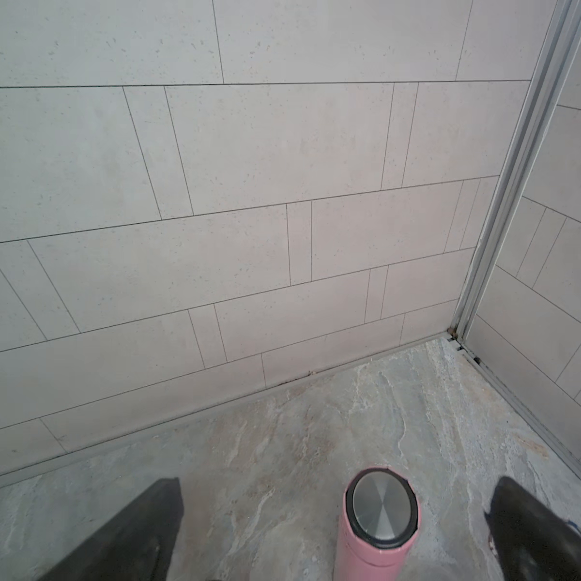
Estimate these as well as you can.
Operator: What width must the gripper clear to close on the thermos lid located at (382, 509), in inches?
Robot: approx. 2.2 inches
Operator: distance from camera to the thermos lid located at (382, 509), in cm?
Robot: approx. 25.9 centimeters
